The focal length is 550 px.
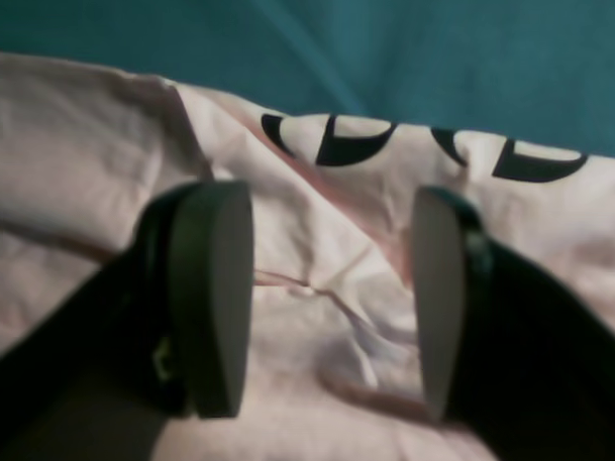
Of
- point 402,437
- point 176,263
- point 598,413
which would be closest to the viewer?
point 598,413

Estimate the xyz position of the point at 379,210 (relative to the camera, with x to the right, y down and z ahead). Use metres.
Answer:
(0.027, -0.007, 0.208)

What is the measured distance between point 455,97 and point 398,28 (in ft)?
0.149

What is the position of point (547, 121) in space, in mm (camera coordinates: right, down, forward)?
(97, -44, 220)

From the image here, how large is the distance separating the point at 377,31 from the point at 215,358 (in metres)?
0.206

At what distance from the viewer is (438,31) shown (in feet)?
0.810

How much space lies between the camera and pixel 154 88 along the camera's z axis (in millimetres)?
205

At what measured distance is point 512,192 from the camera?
192mm

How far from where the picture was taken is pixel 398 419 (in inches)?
7.17

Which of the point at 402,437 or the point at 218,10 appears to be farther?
the point at 218,10

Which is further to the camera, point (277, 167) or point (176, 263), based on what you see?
point (277, 167)

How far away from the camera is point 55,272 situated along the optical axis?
220 millimetres

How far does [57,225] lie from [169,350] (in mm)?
151

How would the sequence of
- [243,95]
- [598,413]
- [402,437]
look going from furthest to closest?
[243,95], [402,437], [598,413]

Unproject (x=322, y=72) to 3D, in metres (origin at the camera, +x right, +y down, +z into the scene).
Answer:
(0.007, -0.073, 0.259)

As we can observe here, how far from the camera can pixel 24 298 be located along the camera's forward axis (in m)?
0.219

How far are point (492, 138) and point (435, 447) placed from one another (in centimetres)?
11.0

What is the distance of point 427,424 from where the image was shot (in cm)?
18.0

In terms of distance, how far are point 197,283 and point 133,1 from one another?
265 millimetres

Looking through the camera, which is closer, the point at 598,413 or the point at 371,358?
the point at 598,413

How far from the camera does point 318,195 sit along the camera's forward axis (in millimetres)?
214

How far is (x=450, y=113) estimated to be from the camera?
23.3cm

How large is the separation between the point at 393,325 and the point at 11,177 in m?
0.155
